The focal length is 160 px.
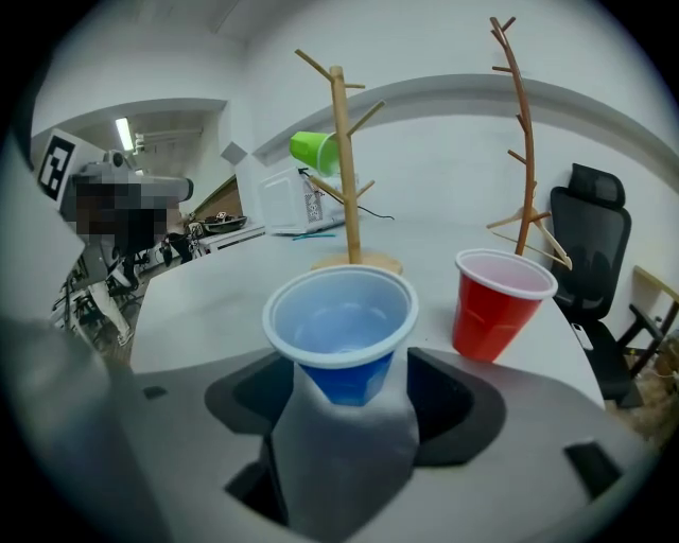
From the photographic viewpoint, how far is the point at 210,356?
0.125 m

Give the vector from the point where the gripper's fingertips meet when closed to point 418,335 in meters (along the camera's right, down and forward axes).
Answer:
(0.078, 0.011, 0.032)

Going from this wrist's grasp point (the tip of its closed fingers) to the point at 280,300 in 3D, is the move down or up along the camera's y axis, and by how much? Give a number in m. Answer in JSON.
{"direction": "up", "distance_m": 0.036}

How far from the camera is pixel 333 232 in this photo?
623mm

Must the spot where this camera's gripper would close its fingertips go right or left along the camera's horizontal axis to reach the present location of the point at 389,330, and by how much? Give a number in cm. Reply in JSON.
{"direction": "right", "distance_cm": 3.4}

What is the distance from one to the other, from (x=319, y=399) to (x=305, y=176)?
61.3 cm

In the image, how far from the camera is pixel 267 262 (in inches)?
15.07

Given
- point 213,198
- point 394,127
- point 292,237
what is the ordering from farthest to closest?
point 213,198 > point 394,127 > point 292,237

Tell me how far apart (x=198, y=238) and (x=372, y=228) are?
1602 mm

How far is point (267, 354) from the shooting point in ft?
0.239

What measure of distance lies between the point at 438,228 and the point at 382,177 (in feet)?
1.763

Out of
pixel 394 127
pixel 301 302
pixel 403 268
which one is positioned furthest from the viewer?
pixel 394 127

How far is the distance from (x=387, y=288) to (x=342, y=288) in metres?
0.029

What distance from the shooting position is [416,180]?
79.9cm

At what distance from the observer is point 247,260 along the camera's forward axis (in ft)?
1.383

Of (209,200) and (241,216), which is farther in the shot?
(209,200)

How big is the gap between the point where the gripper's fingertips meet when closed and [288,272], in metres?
0.238

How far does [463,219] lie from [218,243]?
165.0 cm

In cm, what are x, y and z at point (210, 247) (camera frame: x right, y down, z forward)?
(-100.6, -16.1, 98.2)

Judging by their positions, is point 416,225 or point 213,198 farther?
point 213,198

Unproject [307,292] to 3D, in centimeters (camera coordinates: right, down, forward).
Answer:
(-2.3, 1.4, 9.7)

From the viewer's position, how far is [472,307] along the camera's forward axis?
0.090 m

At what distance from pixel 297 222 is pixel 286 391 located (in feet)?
1.902

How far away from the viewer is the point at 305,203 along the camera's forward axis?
551 millimetres

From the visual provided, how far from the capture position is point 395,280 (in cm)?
8.8

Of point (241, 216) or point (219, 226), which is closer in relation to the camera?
point (219, 226)

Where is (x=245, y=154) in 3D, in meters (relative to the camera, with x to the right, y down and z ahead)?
(-0.998, -1.156, 1.243)
